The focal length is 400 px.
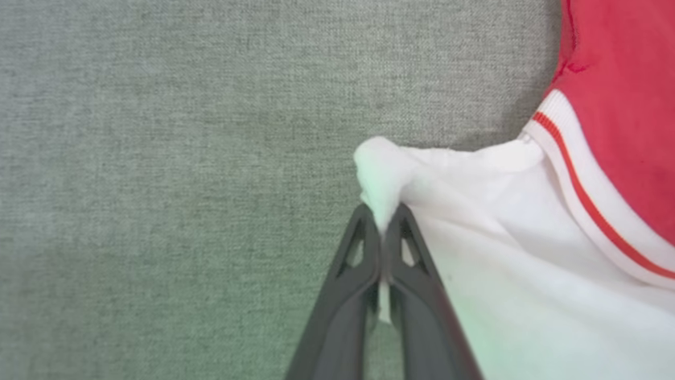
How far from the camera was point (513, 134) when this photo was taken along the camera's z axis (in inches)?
4.89

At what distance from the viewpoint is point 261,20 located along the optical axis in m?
0.131

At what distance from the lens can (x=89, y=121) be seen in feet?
0.444

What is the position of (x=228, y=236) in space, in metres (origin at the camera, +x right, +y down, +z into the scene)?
(-0.034, 0.014, 0.133)

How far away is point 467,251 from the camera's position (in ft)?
0.366

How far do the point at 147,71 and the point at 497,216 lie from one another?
0.121 metres

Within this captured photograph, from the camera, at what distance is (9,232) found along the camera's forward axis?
13.8 centimetres

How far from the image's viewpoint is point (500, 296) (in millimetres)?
111

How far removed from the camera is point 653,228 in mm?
112

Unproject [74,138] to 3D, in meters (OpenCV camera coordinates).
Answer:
(-0.084, -0.017, 0.136)

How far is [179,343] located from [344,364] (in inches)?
3.54

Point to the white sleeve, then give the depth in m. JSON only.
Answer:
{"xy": [537, 288], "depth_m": 0.110}

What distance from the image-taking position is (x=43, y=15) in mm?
138

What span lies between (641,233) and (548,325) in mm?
41
